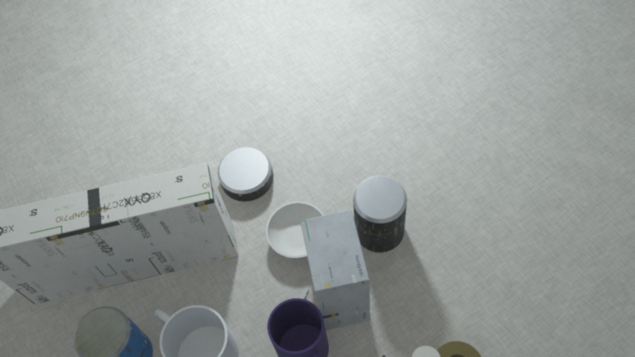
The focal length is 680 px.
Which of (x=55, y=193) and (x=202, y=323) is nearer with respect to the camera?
(x=202, y=323)

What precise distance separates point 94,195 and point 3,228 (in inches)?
4.70

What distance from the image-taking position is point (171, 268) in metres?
1.010

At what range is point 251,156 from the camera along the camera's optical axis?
1.071 m

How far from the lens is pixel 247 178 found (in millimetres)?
1052

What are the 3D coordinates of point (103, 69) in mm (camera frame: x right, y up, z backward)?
(-385, 196, -1227)

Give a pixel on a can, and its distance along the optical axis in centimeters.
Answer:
(380, 213), 92.3 centimeters

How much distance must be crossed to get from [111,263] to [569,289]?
0.645 metres

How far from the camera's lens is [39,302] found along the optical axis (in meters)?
1.009

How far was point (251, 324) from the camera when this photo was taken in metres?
0.974

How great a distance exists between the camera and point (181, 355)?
955 mm

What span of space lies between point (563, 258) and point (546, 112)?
258 millimetres

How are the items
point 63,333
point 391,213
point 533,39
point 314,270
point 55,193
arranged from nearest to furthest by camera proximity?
1. point 314,270
2. point 391,213
3. point 63,333
4. point 55,193
5. point 533,39

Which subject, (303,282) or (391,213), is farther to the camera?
(303,282)

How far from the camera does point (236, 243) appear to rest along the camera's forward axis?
1037mm

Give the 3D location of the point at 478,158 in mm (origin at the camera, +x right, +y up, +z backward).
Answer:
(255, 32, -1080)

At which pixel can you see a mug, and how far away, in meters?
(195, 333), 0.969 meters

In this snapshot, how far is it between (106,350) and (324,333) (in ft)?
0.904

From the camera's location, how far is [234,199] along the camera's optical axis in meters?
1.068

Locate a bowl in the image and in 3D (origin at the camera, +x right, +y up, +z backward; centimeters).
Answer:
[289,228], at (-4.3, -7.6, -104.0)
